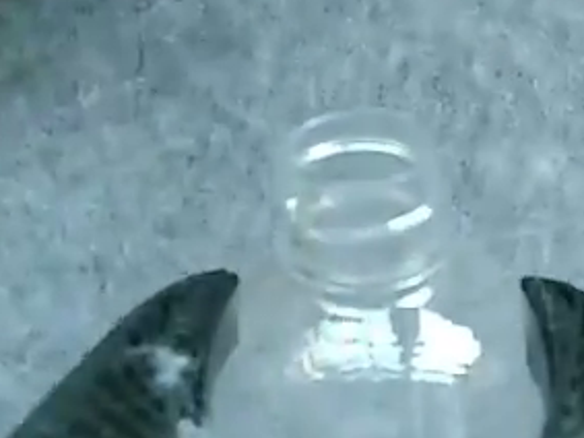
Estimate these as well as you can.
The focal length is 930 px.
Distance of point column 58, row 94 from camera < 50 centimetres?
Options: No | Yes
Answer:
Yes
